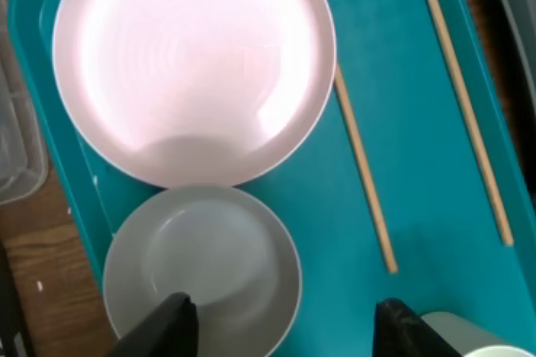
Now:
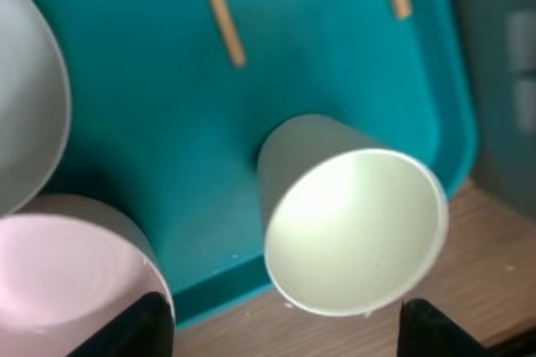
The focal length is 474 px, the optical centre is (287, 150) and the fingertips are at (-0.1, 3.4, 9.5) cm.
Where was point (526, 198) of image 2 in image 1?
out of view
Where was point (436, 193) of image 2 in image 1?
out of view
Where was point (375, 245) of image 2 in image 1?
out of view
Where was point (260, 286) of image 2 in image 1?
out of view
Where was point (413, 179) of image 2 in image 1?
out of view
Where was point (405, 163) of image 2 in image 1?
out of view
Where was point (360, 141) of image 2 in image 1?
[488, 337]
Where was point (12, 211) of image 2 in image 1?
out of view
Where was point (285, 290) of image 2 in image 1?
out of view
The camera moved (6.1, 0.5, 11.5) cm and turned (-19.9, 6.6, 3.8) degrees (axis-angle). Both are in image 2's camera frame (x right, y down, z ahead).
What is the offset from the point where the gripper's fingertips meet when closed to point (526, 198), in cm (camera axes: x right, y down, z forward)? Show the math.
Match in image 1: out of view, so can't triangulate
Depth by eye ≈ 25.1 cm
Right of the camera ≈ 12.8 cm
Down from the camera ≈ 2.5 cm
Offset = (right, down, depth) - fingertips = (12.8, 2.5, 25.1) - (-0.1, 3.4, 9.5) = (12.9, -0.9, 15.6) cm
Would closing now pinch that exact spot? no
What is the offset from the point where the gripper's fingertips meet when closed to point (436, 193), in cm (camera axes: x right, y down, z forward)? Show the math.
Match in image 1: out of view, so can't triangulate
Depth by eye ≈ 19.1 cm
Right of the camera = (x - centre x) * depth / focal length = (436 - 287) * 19.1 / 474 = 6.0 cm
Down from the camera = (y - centre y) * depth / focal length = (193 - 150) * 19.1 / 474 = 1.7 cm
Offset = (right, down, depth) - fingertips = (6.0, 1.7, 19.1) - (-0.1, 3.4, 9.5) = (6.1, -1.7, 9.6) cm
Would closing now pinch that exact spot? no
